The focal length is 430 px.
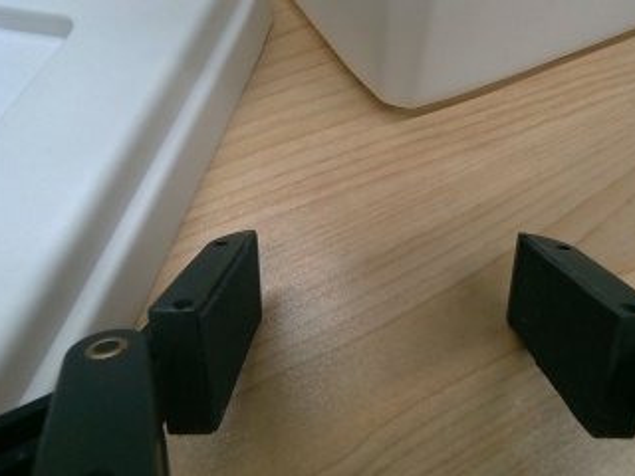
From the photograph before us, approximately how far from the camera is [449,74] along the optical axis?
12.3 centimetres

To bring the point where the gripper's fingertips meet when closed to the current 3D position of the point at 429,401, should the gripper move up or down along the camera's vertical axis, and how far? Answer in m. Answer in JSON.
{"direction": "down", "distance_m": 0.030}

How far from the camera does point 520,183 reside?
126 mm

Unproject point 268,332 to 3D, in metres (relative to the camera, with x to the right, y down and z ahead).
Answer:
(-0.012, 0.023, 0.107)

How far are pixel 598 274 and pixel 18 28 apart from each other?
0.533ft

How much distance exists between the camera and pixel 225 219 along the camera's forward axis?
12.4 centimetres

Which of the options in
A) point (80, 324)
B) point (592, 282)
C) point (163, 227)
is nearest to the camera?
point (592, 282)

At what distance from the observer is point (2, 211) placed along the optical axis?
0.096 m

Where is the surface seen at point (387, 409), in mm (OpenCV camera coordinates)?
(16, 39, 97)

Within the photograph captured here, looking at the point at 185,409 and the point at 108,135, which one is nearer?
the point at 185,409

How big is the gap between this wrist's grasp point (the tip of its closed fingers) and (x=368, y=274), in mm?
4

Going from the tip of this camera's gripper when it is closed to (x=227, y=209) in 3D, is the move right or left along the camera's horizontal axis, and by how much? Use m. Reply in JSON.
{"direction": "left", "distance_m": 0.043}

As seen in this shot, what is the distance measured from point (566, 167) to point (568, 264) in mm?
72

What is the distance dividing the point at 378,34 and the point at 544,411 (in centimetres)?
10.4

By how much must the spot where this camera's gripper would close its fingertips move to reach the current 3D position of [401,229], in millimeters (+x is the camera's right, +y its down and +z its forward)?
(7, -10, 7)

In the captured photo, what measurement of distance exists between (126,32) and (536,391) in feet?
0.466

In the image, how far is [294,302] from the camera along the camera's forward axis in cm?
11.1

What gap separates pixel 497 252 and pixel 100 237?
9.9 centimetres

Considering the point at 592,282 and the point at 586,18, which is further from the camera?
the point at 586,18

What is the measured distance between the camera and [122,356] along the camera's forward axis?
6.4cm

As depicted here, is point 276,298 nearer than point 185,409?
No

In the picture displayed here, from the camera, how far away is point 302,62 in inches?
6.13

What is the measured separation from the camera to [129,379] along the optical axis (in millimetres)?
60

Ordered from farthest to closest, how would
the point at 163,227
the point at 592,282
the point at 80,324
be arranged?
the point at 163,227 → the point at 80,324 → the point at 592,282

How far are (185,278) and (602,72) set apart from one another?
15.9 cm

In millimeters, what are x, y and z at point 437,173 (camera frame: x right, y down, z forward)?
(37, -20, 129)

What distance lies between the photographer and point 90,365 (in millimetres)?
63
